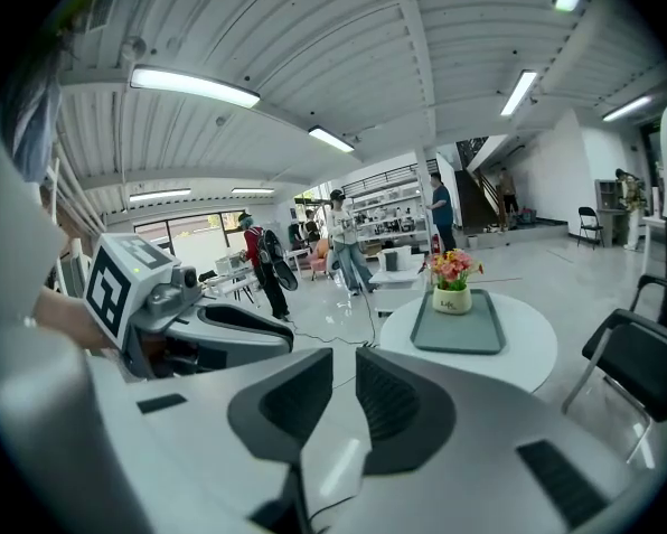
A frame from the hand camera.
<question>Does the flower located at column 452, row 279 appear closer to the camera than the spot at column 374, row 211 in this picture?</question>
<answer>Yes</answer>
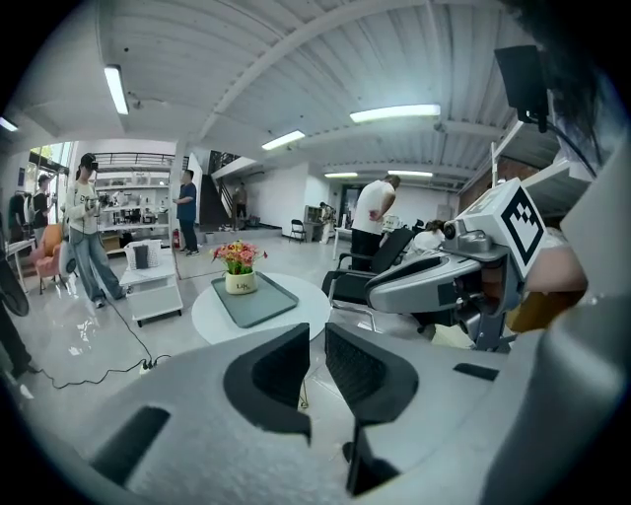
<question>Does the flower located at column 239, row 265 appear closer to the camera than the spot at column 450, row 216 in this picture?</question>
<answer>Yes</answer>
